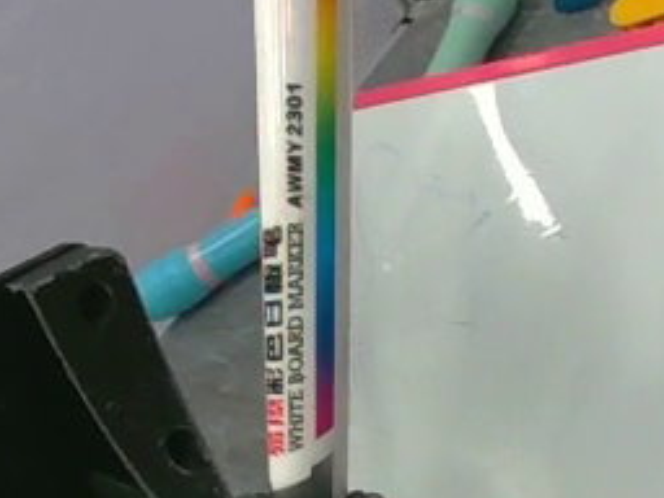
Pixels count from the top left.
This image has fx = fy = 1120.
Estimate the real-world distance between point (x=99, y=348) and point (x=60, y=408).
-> 1.4 centimeters
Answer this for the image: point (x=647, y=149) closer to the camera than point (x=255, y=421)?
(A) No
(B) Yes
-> B
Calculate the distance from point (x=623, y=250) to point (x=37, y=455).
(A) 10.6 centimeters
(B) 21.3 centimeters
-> B
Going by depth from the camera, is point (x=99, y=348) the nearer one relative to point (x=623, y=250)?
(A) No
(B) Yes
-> B
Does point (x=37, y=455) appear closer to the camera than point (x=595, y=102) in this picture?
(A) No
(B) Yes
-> B
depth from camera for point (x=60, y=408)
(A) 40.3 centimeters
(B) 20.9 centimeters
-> B
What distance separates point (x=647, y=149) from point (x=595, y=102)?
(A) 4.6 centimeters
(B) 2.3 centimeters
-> B
